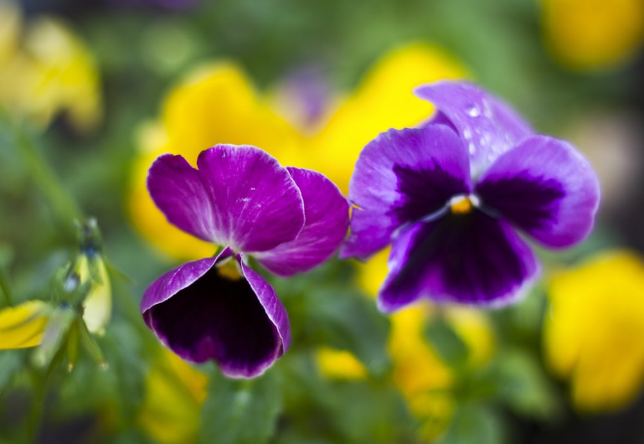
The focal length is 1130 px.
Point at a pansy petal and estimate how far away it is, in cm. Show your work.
Position in the image: (458, 263)
Edges: (389, 271), (534, 256)
Apparent size = sqrt((534 - 389)^2 + (271 - 256)^2) = 146 px
True size: about 3.1 cm
Depth = focal length * true size / apparent size = 1130 * 3.1 / 146 = 24.0 cm
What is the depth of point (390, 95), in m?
0.324
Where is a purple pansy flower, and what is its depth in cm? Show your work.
Position in the image: (466, 202)
Edges: (342, 246), (590, 167)
Apparent size = sqrt((590 - 342)^2 + (246 - 167)^2) = 260 px
True size: about 5.4 cm
Depth = focal length * true size / apparent size = 1130 * 5.4 / 260 = 23.5 cm
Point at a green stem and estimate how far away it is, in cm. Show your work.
Position in the image: (46, 178)
Edges: (11, 125), (73, 219)
Apparent size = sqrt((73 - 11)^2 + (219 - 125)^2) = 113 px
True size: about 2.8 cm
Depth = focal length * true size / apparent size = 1130 * 2.8 / 113 = 28.0 cm
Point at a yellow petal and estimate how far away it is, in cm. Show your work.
Position in the image: (380, 107)
Edges: (315, 168), (439, 49)
Apparent size = sqrt((439 - 315)^2 + (168 - 49)^2) = 172 px
True size: about 4.9 cm
Depth = focal length * true size / apparent size = 1130 * 4.9 / 172 = 32.2 cm
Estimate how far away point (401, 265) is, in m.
0.232
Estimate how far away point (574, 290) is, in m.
0.329
